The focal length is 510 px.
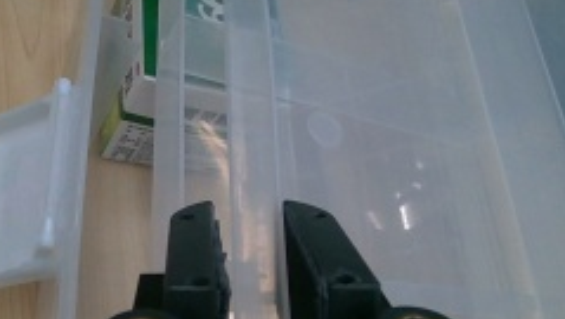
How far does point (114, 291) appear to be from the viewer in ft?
0.793

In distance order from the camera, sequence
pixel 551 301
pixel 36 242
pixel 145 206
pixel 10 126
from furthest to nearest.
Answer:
pixel 145 206, pixel 551 301, pixel 10 126, pixel 36 242

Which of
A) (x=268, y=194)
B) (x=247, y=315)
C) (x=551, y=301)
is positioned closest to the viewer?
(x=247, y=315)

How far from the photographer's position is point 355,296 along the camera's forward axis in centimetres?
7.7

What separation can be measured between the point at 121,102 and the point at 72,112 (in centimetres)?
7.8

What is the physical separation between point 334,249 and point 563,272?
203mm

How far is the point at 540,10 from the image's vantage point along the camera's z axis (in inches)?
11.81

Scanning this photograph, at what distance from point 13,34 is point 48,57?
0.023 m

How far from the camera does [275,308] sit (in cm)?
9.8

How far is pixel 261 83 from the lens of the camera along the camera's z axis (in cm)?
15.4

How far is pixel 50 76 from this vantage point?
275 millimetres

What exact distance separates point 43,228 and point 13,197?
0.034 m

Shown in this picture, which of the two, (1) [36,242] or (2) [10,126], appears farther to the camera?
(2) [10,126]

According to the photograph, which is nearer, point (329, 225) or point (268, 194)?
point (329, 225)

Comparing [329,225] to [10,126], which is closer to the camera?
[329,225]

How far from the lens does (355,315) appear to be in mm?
77

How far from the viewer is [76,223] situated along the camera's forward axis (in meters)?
0.146

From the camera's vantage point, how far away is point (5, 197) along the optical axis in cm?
16.9

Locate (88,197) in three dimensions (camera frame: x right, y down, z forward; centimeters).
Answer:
(-10.1, 1.9, 25.6)

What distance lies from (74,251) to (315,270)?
0.093 metres

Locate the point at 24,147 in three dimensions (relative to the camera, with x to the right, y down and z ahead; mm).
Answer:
(-94, -5, 177)

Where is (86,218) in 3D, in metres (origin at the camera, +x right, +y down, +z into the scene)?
(-0.101, 0.030, 0.251)

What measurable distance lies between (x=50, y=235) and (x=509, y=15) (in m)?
0.259
